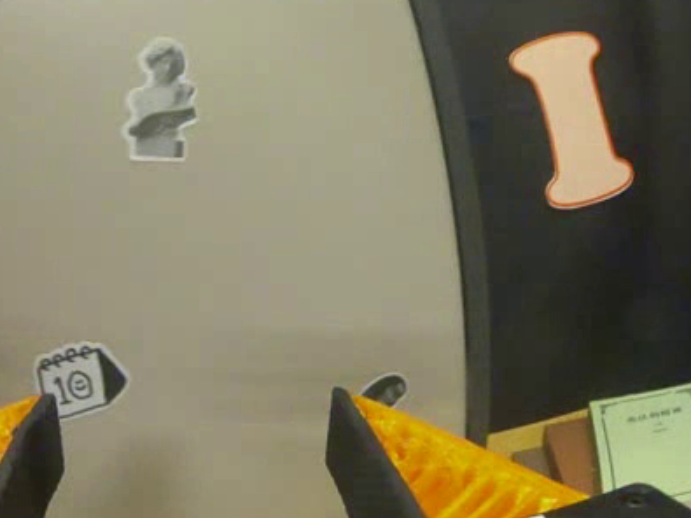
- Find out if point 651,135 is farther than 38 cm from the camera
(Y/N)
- Y.
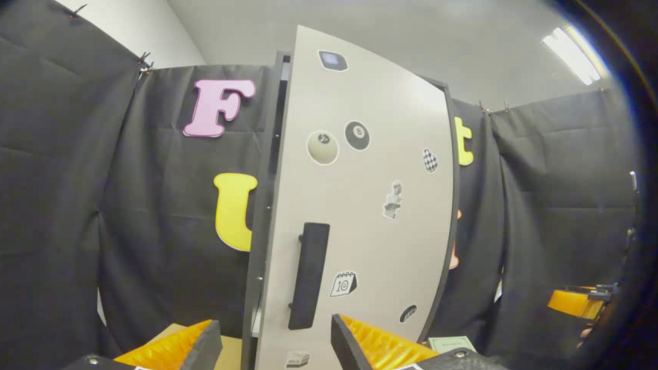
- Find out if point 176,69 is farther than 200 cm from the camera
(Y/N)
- N.
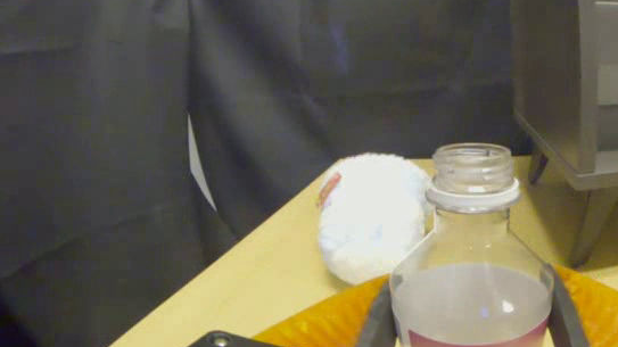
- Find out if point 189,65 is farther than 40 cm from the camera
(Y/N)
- Y.
